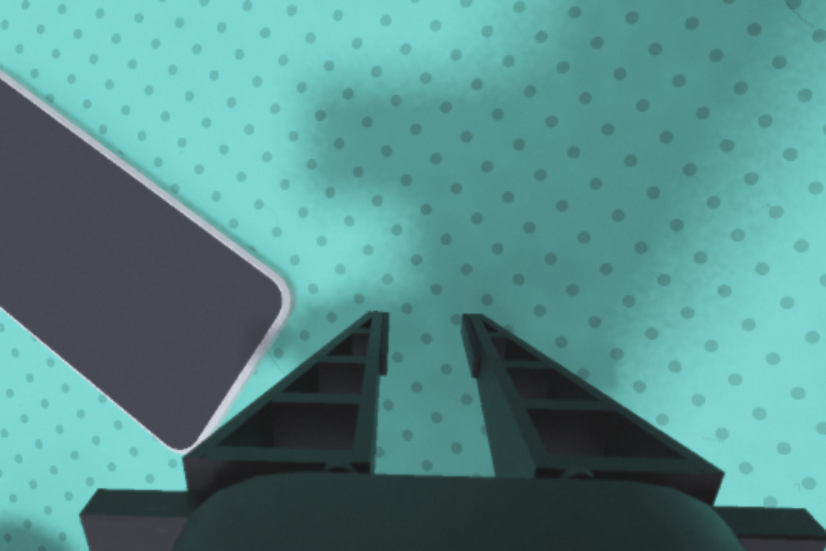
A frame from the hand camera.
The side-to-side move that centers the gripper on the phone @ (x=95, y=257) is 113 mm to the left.
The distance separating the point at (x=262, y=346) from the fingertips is 54 mm.
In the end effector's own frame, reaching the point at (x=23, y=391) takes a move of 151 mm to the left, 42 mm down and 23 mm forward.
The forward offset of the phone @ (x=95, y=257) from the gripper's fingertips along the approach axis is 26 mm.
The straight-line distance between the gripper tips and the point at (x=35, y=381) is 152 mm.
